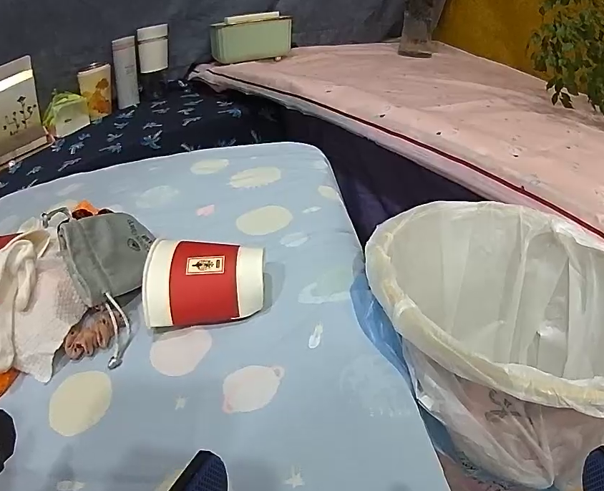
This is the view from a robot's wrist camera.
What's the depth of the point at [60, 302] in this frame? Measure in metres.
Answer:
0.311m.
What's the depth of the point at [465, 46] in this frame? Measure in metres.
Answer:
1.232m.
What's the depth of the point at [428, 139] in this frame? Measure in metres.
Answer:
0.537m.
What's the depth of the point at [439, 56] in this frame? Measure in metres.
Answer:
1.192m.
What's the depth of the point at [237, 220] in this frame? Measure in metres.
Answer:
0.444m.
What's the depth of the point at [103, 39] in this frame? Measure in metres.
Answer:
1.002m.
